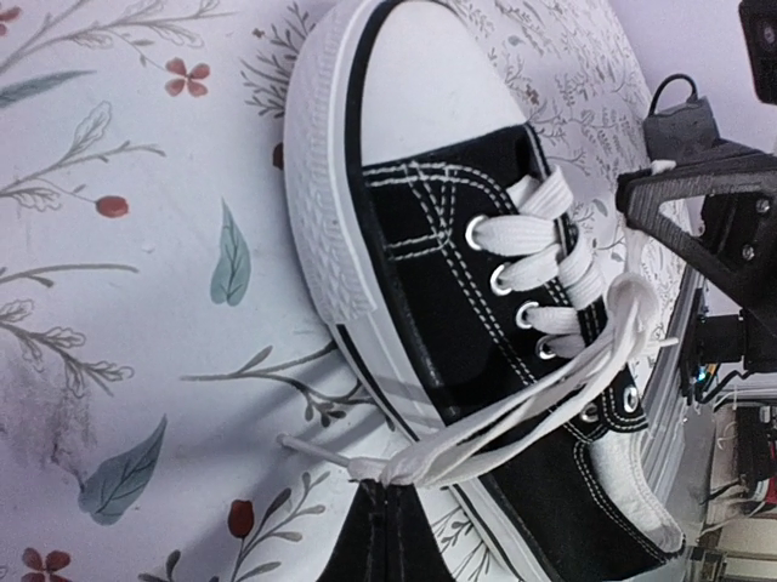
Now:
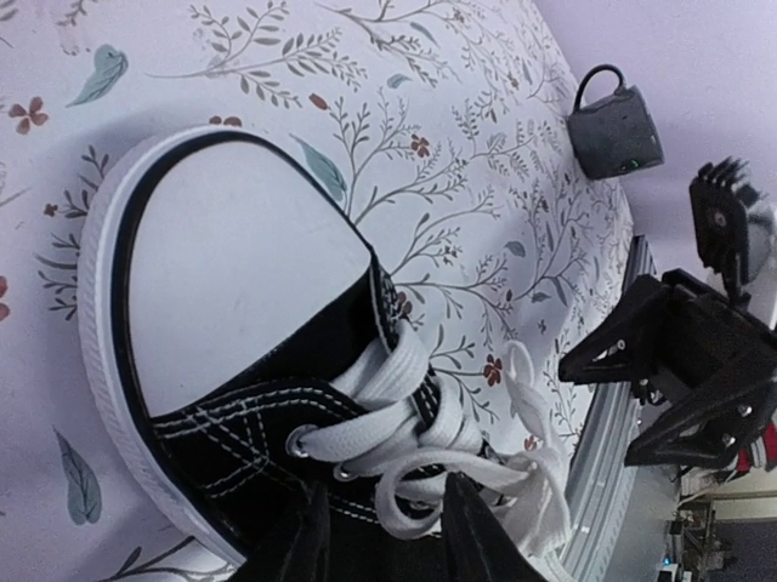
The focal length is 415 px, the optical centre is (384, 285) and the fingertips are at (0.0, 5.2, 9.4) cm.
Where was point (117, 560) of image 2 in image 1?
[242, 356]
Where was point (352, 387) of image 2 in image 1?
[517, 198]
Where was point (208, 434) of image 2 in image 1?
[413, 188]
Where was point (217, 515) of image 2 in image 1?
[393, 284]
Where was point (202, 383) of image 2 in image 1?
[419, 141]
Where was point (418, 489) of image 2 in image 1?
[551, 318]
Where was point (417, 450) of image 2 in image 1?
[559, 270]
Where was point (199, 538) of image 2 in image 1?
[353, 329]
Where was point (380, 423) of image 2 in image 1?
[539, 230]
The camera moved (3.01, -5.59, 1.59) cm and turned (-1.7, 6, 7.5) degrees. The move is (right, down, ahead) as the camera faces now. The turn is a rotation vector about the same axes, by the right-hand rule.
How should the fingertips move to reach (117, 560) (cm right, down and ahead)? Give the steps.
In image 1: (242, 356)
Lens distortion: too large to triangulate
Estimated depth: about 8.0 cm
Right of the camera: about -7.4 cm
Down from the camera: about 7.6 cm
From the fingertips = (right, down, depth) - fingertips = (-7.4, 7.6, 8.0) - (0.0, 5.2, 9.4) = (-7.4, 2.4, -1.4) cm
If I closed now, would that point be between the fingertips? no
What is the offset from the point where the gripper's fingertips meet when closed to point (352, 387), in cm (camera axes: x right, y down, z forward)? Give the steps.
In image 1: (517, 198)
Lens distortion: small
Without the rotation = (517, 198) rotated by (1.7, -6, -7.5) degrees = (458, 174)
Disparity in y = 174 - 387 = -213 px
Pixels from centre = 174 - 285 = -111 px
Depth = (focal length * move down - pixels from centre * move ahead) / disparity = (415 * (-5.59) - (-111) * 1.59) / (-213) = (-2319.85 - (-176.49)) / (-213) = -2143.36 / (-213) = 10.1 cm
Right of the camera = (x - centre x) * depth / focal length = (352 - 384) * 10.1 / 415 = -0.8 cm
Down from the camera = (y - centre y) * depth / focal length = (387 - 285) * 10.1 / 415 = 2.5 cm
From the fingertips = (right, down, depth) - fingertips = (-0.8, 2.5, 10.1) - (0.0, 5.2, 9.4) = (-0.8, -2.7, 0.7) cm
If I closed now, would that point be between the fingertips? no
